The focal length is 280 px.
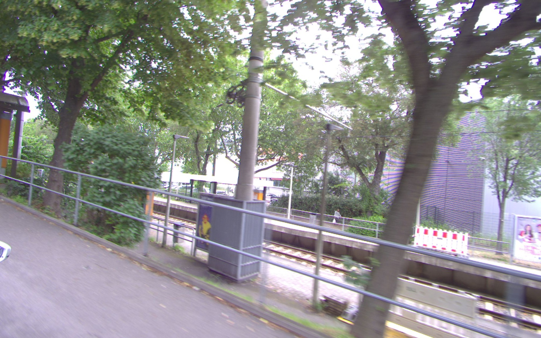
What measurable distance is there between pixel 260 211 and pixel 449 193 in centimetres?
2670

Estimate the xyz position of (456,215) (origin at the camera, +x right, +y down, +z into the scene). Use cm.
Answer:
(1782, 360, 2679)

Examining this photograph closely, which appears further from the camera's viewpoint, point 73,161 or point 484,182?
point 484,182

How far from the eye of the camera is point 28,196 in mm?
7538

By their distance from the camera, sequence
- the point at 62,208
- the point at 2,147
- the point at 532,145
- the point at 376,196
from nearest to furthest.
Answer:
the point at 62,208 < the point at 2,147 < the point at 532,145 < the point at 376,196

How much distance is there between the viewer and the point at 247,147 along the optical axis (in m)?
7.83

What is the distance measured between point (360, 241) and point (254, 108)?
9.72m

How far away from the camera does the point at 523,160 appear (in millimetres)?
16173

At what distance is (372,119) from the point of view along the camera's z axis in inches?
251

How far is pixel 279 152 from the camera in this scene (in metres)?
32.2

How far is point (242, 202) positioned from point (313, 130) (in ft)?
52.4

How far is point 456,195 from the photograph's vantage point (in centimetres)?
2700

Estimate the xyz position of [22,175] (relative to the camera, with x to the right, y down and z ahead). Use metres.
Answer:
(-7.53, -0.04, 8.40)

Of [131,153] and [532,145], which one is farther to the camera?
[532,145]

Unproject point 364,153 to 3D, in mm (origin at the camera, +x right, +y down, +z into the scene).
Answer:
(7502, -1824, 22422)

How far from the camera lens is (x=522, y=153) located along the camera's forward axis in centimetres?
1729

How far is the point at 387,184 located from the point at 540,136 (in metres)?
16.9

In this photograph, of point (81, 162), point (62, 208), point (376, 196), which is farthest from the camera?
point (376, 196)

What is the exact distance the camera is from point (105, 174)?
526 centimetres

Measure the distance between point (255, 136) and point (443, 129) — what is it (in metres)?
5.56

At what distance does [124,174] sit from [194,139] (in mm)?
34663

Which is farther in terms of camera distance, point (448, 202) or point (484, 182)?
point (448, 202)

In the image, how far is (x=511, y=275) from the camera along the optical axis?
421 inches
